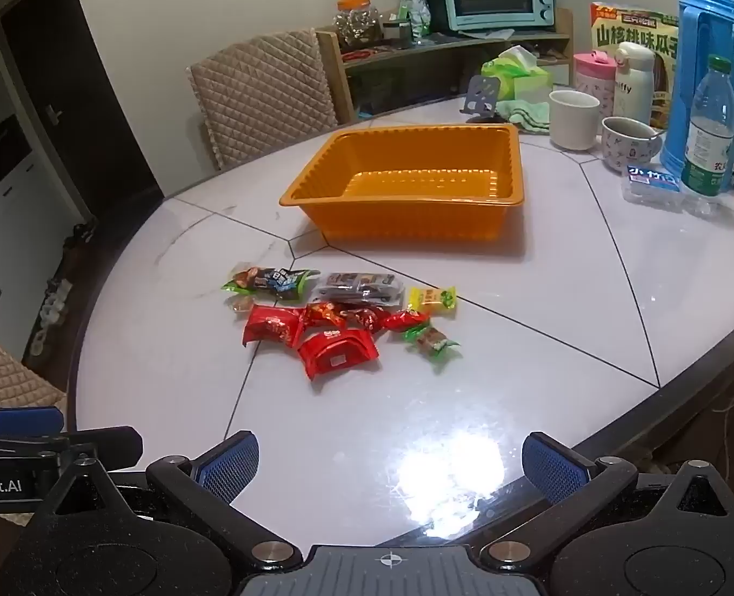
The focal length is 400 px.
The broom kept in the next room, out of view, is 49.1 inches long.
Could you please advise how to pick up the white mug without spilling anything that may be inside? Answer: Keep it upright and lift gently.
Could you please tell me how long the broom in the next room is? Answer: The broom is 49.1 inches long.
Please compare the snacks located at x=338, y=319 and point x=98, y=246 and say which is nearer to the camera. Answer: The snacks located at x=338, y=319 is the nearer one.
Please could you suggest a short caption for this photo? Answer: Wrapped snacks and an orange tray on a table
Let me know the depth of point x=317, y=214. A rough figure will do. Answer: Around 48 cm.
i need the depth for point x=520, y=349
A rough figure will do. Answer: Roughly 34 cm.
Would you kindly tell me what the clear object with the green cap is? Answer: It is a plastic bottle.
